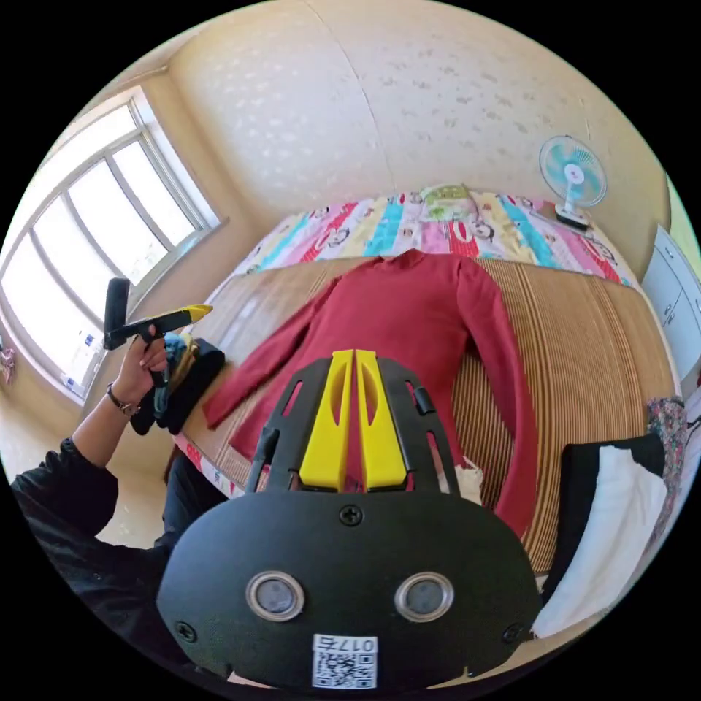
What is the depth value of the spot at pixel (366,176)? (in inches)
39.0
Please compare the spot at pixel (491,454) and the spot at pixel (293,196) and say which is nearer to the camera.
spot at pixel (491,454)
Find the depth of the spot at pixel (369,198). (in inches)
44.0
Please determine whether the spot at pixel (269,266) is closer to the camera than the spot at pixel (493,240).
no
